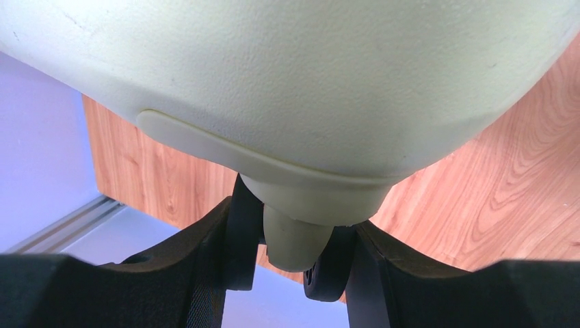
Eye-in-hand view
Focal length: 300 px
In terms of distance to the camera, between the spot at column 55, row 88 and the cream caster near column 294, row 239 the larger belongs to the spot at column 55, row 88.
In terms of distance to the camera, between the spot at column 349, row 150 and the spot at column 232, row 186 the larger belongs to the spot at column 232, row 186.
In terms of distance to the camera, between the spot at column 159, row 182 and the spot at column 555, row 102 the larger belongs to the spot at column 159, row 182.
